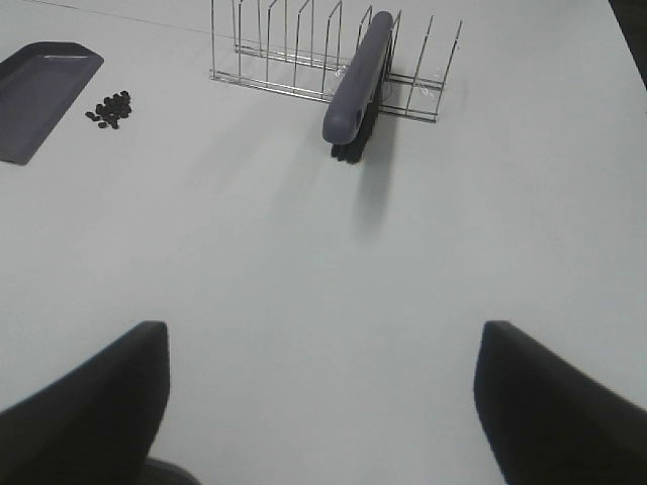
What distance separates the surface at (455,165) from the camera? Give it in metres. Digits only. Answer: 0.577
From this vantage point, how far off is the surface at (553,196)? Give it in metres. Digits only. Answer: 0.550
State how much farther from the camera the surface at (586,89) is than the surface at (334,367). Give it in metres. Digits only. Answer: 0.312
